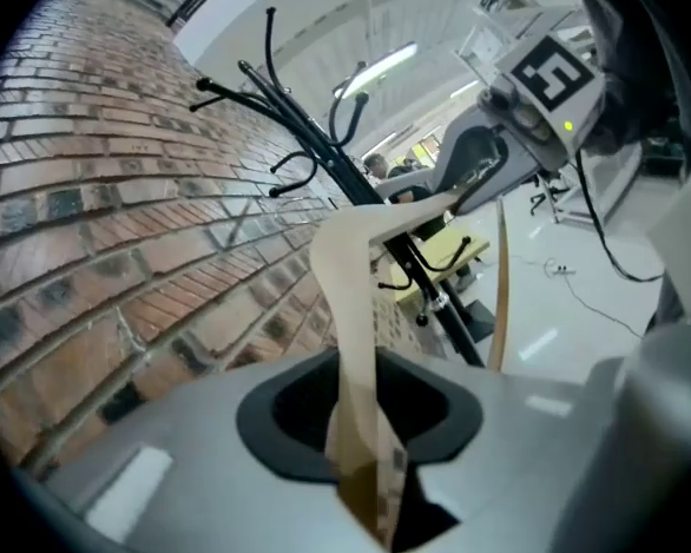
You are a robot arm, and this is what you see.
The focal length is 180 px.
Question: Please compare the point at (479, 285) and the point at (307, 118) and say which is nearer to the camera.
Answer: the point at (307, 118)

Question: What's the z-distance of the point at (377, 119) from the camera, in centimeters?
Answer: roughly 301.2 centimetres

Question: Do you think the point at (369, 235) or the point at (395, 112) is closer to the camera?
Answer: the point at (369, 235)

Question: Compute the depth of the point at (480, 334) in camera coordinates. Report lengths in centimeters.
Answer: roughly 112.1 centimetres

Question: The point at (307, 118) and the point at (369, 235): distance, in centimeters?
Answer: roughly 31.5 centimetres

